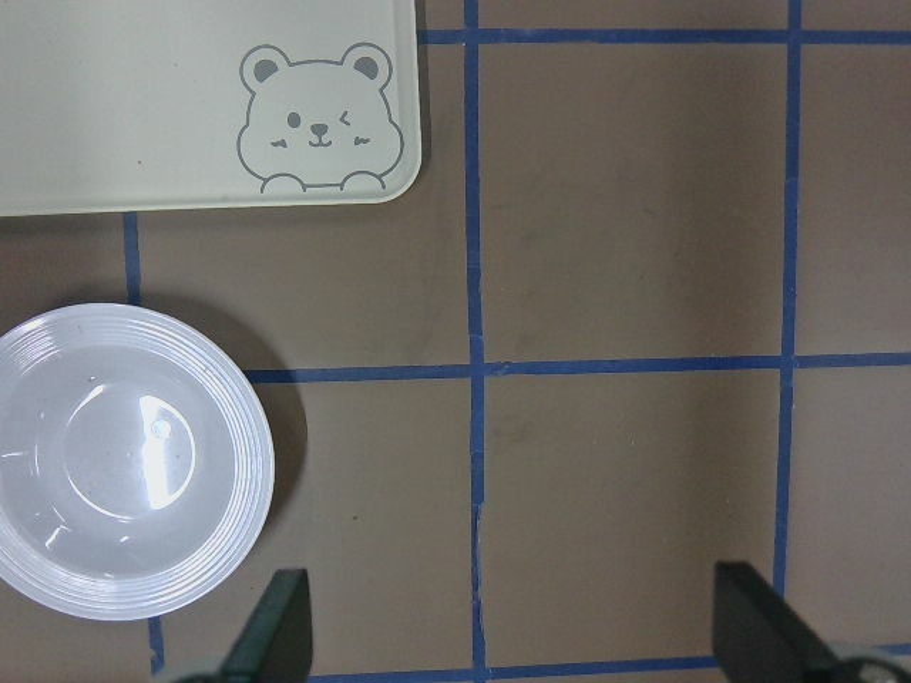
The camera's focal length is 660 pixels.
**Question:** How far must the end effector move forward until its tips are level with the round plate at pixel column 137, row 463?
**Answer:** 0.315 m

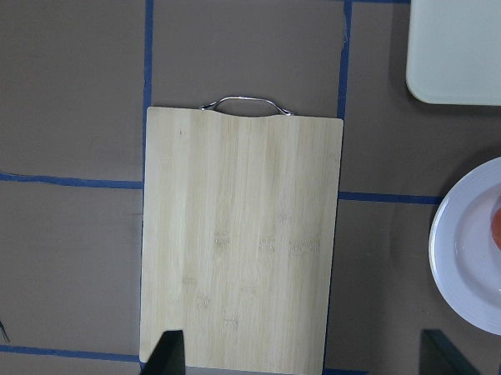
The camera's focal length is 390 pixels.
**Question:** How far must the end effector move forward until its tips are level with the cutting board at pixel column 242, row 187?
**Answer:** 0.332 m

